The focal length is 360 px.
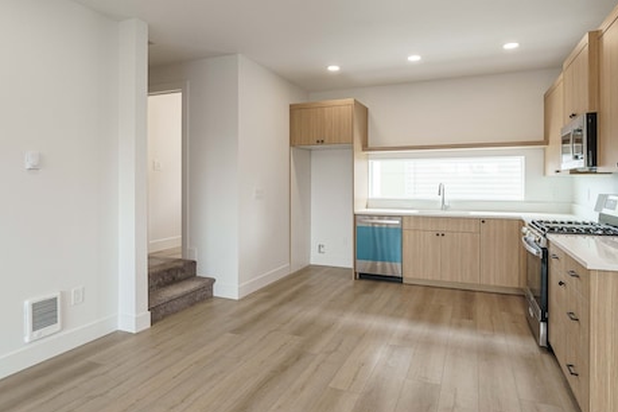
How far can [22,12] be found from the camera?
8.37ft

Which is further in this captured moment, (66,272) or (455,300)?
(455,300)

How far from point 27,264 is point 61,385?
85cm

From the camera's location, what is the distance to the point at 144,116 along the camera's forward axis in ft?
10.6

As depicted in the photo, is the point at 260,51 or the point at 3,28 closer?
the point at 3,28

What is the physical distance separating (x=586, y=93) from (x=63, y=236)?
13.0 ft

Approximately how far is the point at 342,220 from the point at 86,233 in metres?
3.20

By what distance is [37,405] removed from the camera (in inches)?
90.3

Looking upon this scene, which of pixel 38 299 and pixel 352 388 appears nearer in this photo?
pixel 352 388

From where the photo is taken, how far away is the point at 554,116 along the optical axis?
3.50m

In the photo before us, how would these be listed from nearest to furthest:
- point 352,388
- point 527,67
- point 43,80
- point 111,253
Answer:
point 352,388 → point 43,80 → point 111,253 → point 527,67

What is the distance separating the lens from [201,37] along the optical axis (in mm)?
3420

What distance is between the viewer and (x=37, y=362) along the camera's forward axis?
2783 millimetres

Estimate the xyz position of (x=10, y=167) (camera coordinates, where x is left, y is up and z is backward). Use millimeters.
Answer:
(1962, 271, -2565)

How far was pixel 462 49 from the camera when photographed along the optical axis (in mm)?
3478

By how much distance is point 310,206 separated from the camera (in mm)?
5504

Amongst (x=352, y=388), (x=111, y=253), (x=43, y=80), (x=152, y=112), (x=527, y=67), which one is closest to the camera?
(x=352, y=388)

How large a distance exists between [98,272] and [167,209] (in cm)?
291

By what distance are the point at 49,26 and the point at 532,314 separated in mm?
4390

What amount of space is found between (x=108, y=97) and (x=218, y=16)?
1.16 metres

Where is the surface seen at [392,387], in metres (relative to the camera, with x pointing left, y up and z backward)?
(-0.54, -1.12, -2.27)

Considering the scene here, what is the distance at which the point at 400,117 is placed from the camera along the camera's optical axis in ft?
16.0

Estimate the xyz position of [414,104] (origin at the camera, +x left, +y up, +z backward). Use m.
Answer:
(-1.50, 1.44, -4.79)
